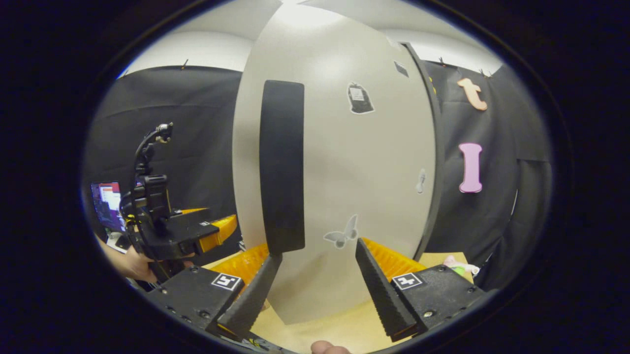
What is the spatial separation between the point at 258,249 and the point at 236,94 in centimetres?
91.0

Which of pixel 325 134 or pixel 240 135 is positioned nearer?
pixel 240 135

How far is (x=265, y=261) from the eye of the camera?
9.6 centimetres

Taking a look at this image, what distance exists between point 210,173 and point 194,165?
140 millimetres

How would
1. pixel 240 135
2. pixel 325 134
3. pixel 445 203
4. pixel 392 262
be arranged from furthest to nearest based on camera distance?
pixel 445 203 → pixel 325 134 → pixel 240 135 → pixel 392 262

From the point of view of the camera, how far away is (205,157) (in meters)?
0.674

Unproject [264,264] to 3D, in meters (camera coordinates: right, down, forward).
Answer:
(-0.037, 0.066, 0.092)

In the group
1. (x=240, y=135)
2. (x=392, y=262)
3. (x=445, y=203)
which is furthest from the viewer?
(x=445, y=203)

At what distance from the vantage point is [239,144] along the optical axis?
0.111 metres

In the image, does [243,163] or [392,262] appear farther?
[243,163]

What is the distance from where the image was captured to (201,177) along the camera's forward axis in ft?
2.220

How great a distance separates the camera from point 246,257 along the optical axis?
0.322ft

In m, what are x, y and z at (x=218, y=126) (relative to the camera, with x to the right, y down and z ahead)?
(-0.516, -0.325, 0.673)

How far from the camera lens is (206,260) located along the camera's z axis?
69.4cm

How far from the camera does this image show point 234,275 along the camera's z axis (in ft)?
0.238

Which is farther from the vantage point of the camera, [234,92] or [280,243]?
[234,92]

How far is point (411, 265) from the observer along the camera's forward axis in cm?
7.9

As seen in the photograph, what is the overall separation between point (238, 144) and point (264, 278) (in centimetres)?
11.3

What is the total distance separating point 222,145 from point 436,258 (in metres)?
1.301

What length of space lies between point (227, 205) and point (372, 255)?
0.768 meters

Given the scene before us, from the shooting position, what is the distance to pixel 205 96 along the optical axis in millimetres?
657

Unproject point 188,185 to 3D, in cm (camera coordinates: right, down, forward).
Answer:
(-72.0, 3.1, 67.2)
